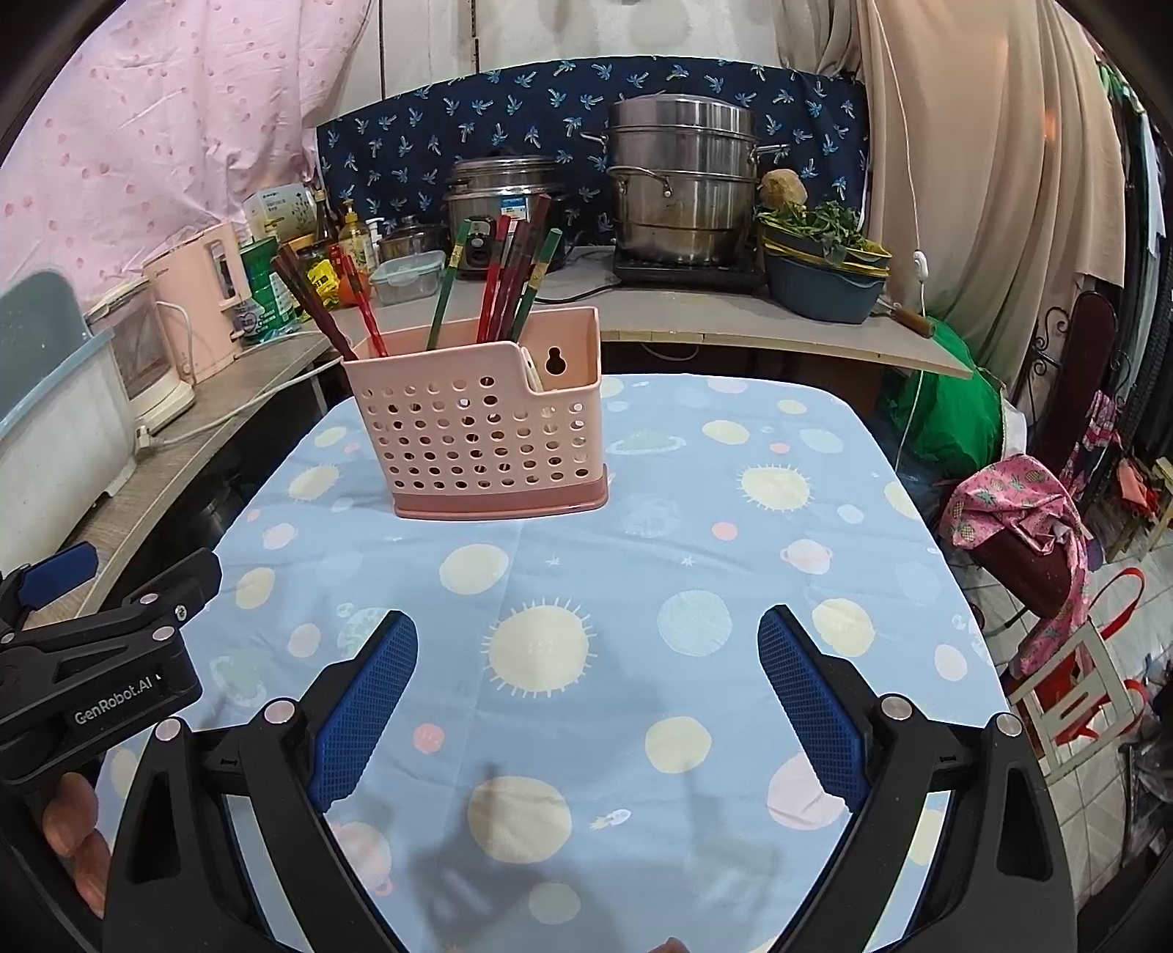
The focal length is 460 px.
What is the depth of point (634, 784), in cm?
19.9
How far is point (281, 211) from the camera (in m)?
0.790
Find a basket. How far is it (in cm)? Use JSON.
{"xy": [466, 445], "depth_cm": 32.1}
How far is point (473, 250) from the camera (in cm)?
77.8
